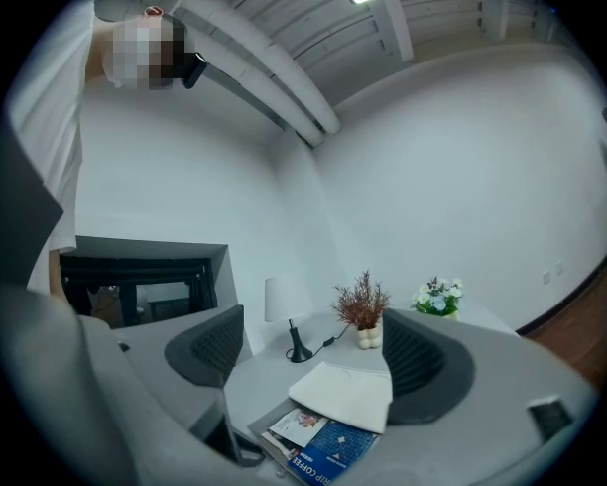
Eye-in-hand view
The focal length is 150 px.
estimated 3D distance, the spot at pixel (x=279, y=233) to the spot at pixel (x=436, y=166) (inches): 53
estimated 3D distance, the spot at pixel (x=315, y=333) to the spot at pixel (x=334, y=270) (inches): 18
estimated 3D distance, the spot at pixel (x=230, y=239) to the spot at pixel (x=352, y=213) (inches): 38
the spot at pixel (x=352, y=213) camera depth (inches): 48
the spot at pixel (x=364, y=304) vs the spot at pixel (x=436, y=166) closest: spot at pixel (x=364, y=304)
